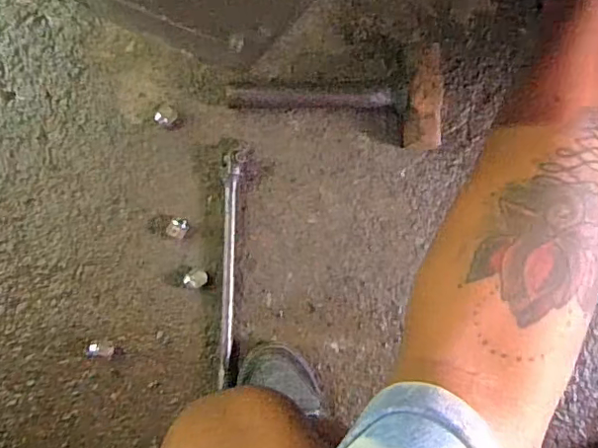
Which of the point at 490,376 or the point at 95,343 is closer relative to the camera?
the point at 490,376

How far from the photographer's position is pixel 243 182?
0.683 metres

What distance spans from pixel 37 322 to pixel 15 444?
14.3cm

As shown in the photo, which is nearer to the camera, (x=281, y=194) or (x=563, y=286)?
(x=563, y=286)

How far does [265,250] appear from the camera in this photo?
677mm

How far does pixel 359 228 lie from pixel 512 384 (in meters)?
0.431

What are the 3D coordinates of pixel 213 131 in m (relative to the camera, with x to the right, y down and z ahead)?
(-0.105, -0.113, 0.678)

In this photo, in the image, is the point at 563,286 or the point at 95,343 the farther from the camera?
the point at 95,343

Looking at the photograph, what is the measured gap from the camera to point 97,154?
67.2 cm

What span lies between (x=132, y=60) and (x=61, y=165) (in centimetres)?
15.4

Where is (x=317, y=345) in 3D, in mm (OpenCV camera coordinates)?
(23, 147, 667)

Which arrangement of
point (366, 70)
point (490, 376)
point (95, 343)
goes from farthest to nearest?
1. point (366, 70)
2. point (95, 343)
3. point (490, 376)

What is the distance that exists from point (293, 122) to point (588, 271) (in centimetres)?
46.5

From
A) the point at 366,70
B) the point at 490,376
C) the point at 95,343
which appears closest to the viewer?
the point at 490,376

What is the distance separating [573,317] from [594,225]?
0.153ft

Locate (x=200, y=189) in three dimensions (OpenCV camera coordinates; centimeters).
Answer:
(-12.1, -4.2, 67.8)

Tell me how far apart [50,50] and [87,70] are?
0.049 metres

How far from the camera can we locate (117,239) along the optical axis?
2.181ft

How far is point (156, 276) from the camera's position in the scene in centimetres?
67.0

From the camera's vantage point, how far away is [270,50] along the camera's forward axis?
2.309ft

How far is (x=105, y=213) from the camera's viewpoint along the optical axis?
66.9cm

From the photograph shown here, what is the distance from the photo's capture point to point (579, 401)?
2.267 ft

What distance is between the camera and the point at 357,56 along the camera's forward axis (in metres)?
0.707
